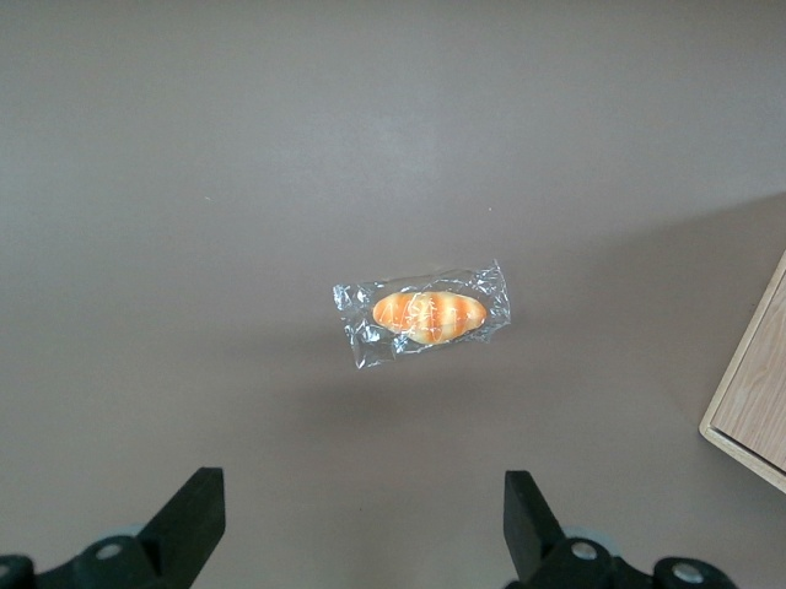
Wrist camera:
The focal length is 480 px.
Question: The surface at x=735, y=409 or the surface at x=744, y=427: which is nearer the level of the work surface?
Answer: surface at x=735, y=409

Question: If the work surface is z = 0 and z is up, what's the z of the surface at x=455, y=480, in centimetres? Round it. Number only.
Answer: 0

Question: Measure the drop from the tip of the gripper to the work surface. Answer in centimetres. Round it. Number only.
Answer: 41

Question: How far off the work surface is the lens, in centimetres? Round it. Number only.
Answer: 56

